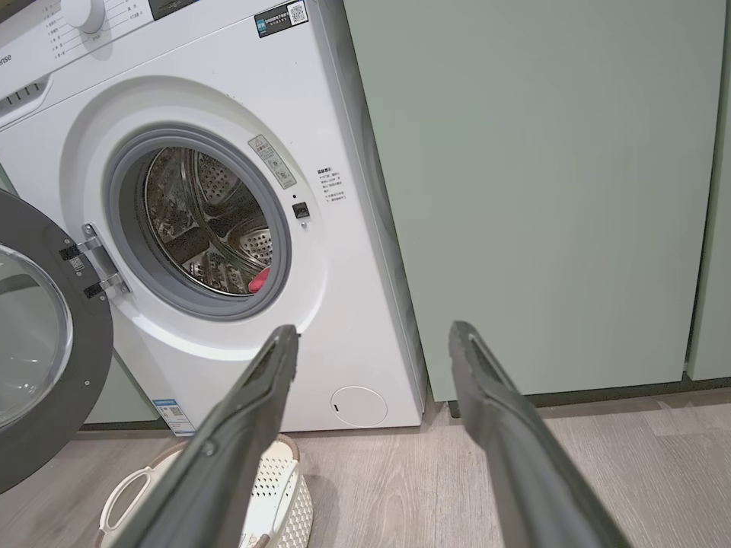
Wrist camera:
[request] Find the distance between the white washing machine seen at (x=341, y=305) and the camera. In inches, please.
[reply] 25.1
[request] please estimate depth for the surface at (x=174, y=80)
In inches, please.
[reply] 20.4
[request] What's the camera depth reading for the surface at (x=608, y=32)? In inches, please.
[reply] 16.5
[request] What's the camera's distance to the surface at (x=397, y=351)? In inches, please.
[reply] 26.0
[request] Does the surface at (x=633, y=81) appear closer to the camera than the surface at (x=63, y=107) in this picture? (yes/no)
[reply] Yes
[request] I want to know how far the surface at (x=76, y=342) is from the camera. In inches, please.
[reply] 24.4
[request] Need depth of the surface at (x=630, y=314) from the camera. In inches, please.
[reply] 22.3
